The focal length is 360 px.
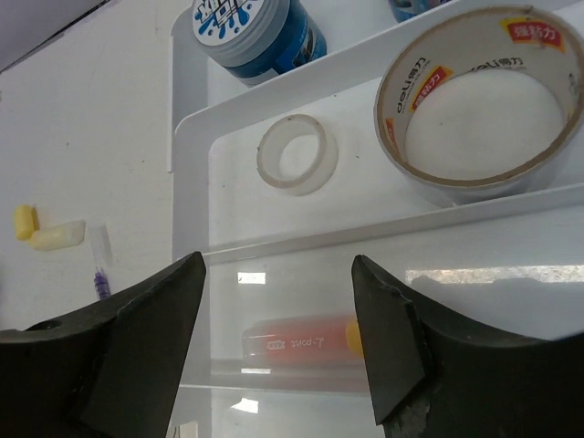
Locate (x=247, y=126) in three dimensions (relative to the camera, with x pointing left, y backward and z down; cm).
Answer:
(3.4, -27.2, -7.5)

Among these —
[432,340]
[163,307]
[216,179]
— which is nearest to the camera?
[432,340]

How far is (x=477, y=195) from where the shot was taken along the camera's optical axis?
154 millimetres

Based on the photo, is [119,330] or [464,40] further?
[464,40]

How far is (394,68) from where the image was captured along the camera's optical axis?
17.2 cm

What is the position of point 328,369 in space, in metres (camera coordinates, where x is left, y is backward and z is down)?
(-0.021, -0.204, 0.083)

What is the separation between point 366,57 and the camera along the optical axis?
20.8cm

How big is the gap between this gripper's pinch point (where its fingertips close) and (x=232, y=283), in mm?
114

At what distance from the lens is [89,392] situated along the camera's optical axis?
6.5 centimetres

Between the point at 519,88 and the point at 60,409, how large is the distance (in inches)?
8.80

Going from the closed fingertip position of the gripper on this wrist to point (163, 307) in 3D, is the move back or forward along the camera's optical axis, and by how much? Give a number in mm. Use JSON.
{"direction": "back", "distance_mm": 47}

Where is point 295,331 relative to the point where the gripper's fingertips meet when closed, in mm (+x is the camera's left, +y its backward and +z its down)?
(-8, -60, 46)

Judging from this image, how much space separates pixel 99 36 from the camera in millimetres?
432

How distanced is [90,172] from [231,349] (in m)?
0.27

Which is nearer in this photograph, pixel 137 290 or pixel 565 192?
pixel 137 290

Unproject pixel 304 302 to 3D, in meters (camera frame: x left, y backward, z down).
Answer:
(-0.007, -0.223, 0.049)

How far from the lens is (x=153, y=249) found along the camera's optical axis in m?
0.31

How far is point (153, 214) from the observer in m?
0.32

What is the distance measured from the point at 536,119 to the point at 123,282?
32.9cm

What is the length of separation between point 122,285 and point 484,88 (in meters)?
0.32

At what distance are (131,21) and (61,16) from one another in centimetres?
20.4

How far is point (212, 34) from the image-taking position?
0.695 feet

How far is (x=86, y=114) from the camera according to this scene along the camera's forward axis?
41.5 cm

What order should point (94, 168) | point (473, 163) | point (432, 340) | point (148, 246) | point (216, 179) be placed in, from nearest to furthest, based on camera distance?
1. point (432, 340)
2. point (473, 163)
3. point (216, 179)
4. point (148, 246)
5. point (94, 168)

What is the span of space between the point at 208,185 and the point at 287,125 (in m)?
0.09

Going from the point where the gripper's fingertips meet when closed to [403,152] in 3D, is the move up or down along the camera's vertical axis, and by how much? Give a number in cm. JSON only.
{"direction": "up", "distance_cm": 5.7}

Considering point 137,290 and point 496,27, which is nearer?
point 137,290
